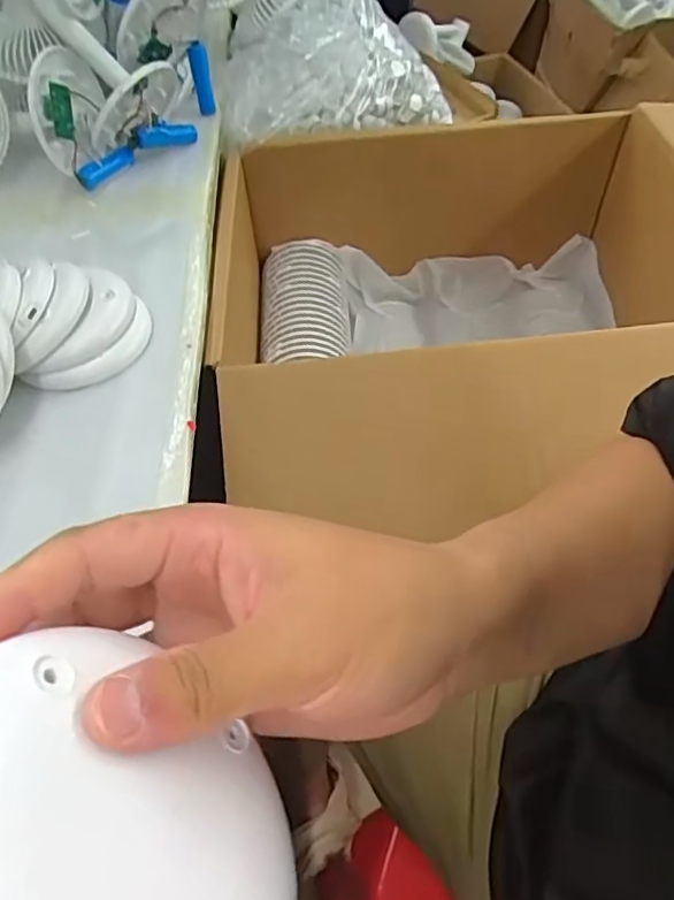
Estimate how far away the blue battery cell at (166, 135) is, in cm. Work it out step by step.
Opposite edges: (136, 137), (197, 131)
Actual size ≈ 6.4 cm
Size in the image = √((197 - 136)² + (137 - 131)²) = 61 px
Focal length ≈ 650 px
Depth = focal length × actual size / size in the image = 650 × 6.4 / 61 = 68.2 cm
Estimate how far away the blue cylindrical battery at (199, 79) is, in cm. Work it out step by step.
Opposite edges: (194, 42), (210, 116)
Actual size ≈ 8.3 cm
Size in the image = √((210 - 194)² + (116 - 42)²) = 76 px
Depth = focal length × actual size / size in the image = 650 × 8.3 / 76 = 71.0 cm
